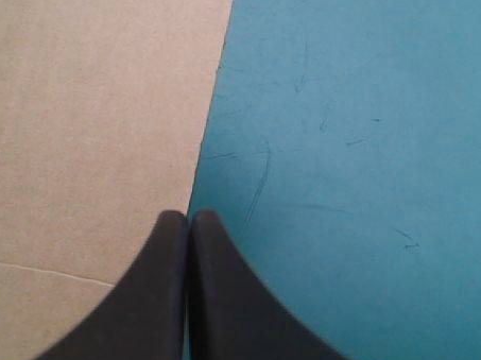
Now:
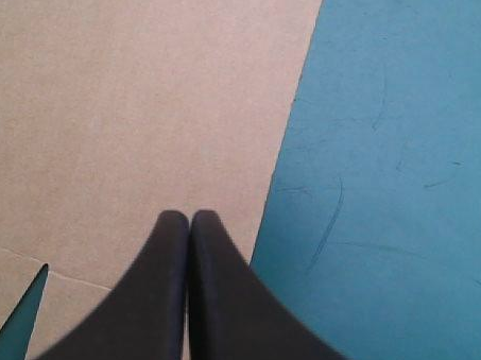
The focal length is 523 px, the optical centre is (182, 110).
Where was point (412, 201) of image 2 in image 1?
[336, 159]
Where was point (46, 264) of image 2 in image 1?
out of view
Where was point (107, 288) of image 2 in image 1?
[41, 270]
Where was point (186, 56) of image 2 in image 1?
[107, 28]
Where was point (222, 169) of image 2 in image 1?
[150, 141]
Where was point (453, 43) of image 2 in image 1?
[369, 2]
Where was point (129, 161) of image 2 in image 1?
[54, 140]
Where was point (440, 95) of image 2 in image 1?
[358, 54]
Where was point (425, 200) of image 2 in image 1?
[348, 157]
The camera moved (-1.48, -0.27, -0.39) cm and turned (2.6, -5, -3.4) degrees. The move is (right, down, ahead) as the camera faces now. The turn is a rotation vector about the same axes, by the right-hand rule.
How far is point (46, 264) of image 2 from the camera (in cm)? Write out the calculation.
In image 1: out of view, so can't triangulate
Estimated depth ≈ 27.3 cm
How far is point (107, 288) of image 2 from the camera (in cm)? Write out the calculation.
In image 1: (41, 270)
Lens distortion: small
Without the rotation = (41, 270) rotated by (-2.6, 5, 3.4) degrees = (77, 285)
Shift in x = 77 - 107 = -30 px
Pixels from centre = 77 - 182 = -105 px
Depth = (focal length · move right - pixels from centre · move ahead) / shift = (523 · (-1.48) - (-105) · (-0.39)) / (-30) = (-774.04 - 40.95) / (-30) = -814.99 / (-30) = 27.2 cm
